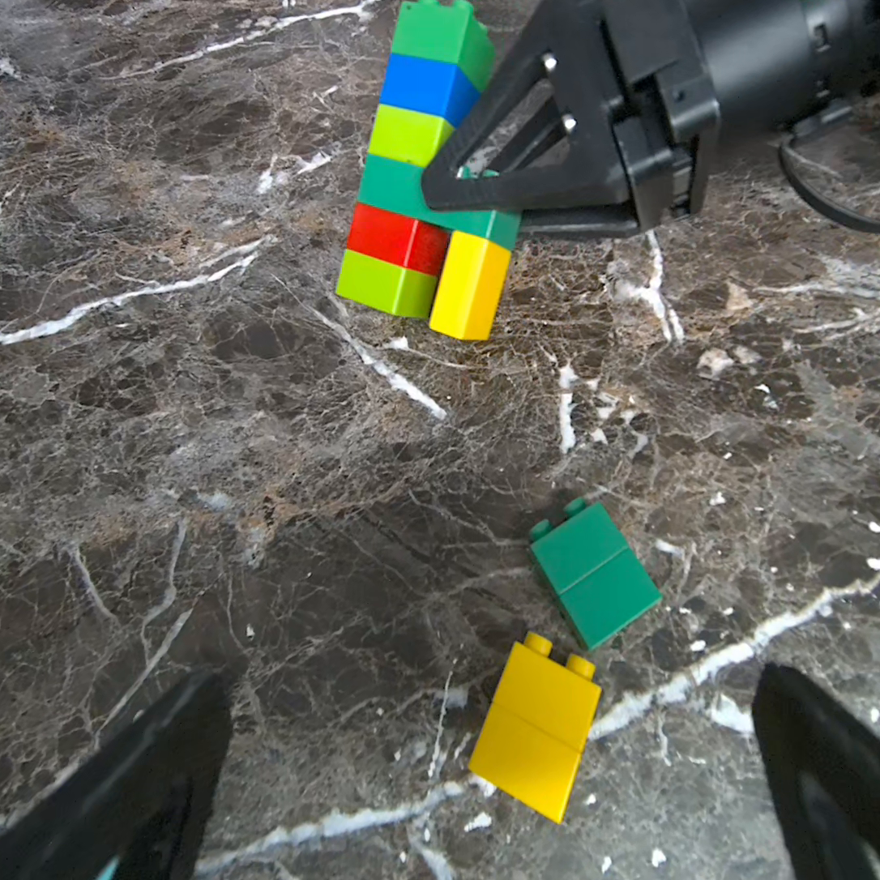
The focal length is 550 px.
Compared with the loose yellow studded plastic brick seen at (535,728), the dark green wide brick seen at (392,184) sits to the left in the photo.
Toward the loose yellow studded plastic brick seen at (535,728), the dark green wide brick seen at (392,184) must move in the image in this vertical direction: down.
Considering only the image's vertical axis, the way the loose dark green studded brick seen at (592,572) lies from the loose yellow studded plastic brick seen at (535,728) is up.
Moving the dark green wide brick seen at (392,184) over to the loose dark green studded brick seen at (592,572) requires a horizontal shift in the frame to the right.
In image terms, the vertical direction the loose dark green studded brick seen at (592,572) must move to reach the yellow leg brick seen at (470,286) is up.
